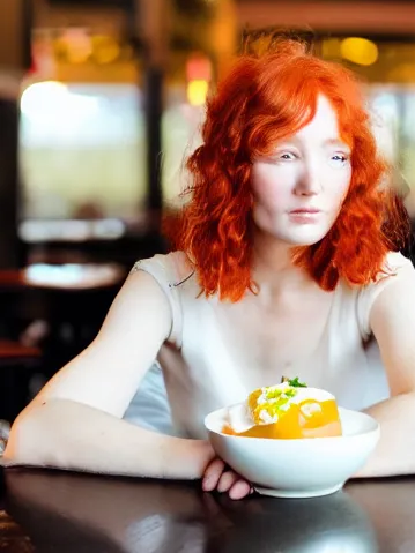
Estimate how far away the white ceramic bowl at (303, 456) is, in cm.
138.3
